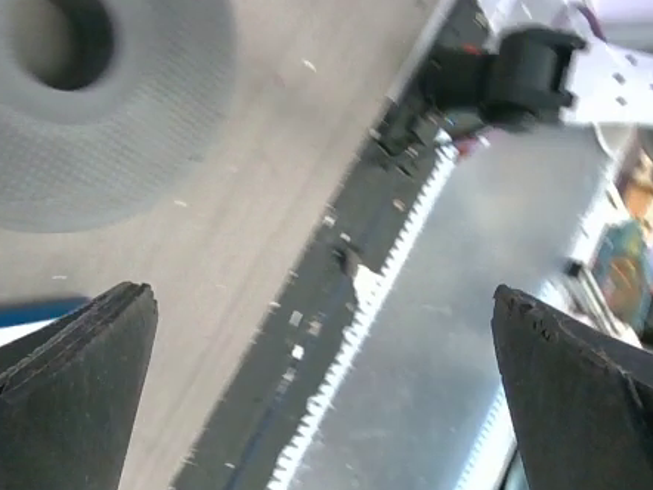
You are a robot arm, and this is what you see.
**depth of the spot at pixel (578, 378)
Report lengths in cm.**
9.9 cm.

**what is distance between the spot at pixel (350, 173) and the spot at pixel (160, 344)
Report lengths in cm.**
22.7 cm.

**The spot at pixel (375, 287) from the spot at pixel (578, 378), distance, in cm?**
49.4 cm.

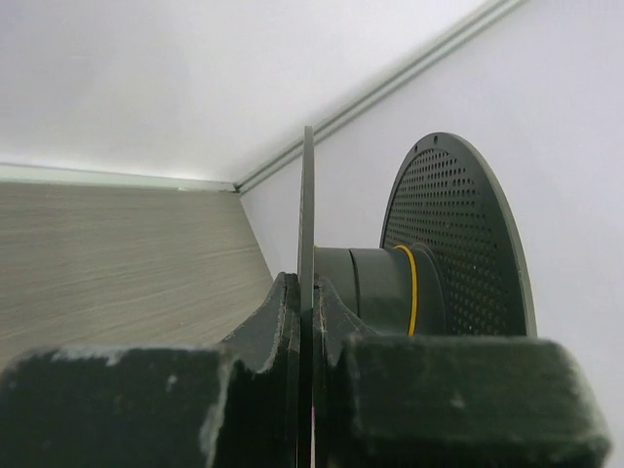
**depth of the spot at pixel (557, 243)
Report lengths in cm.**
68.5 cm.

**what is distance between the spot at pixel (112, 279) and the spot at pixel (557, 243)
Report lengths in cm.**
75.7 cm.

**The spot at pixel (576, 385) from the spot at pixel (297, 20), distance, in cm?**
59.3 cm.

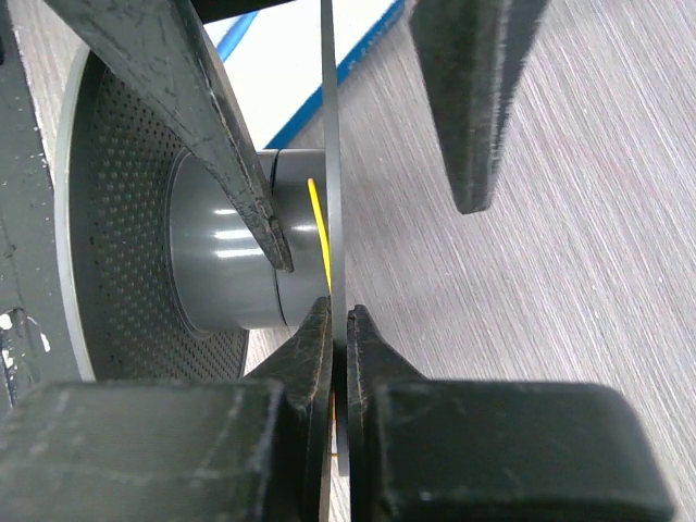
**depth of the spot at pixel (552, 188)
Report lengths in cm.**
35.1 cm.

**what is distance between the spot at pixel (429, 253) and the spot at pixel (117, 191)
Report lengths in cm.**
24.9 cm.

**The spot at pixel (650, 280) from the spot at pixel (552, 188), distance, in cm?**
10.7 cm.

